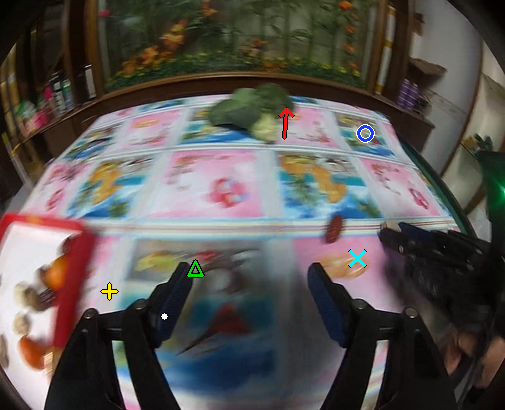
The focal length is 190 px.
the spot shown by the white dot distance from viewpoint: 0.07m
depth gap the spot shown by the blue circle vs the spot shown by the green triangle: 0.18m
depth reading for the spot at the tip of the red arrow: 0.28m
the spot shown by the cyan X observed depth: 0.15m
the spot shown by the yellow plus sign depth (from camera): 0.12m
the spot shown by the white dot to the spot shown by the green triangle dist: 0.08m
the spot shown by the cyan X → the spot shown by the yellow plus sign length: 0.22m
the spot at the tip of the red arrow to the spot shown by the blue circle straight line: 0.19m
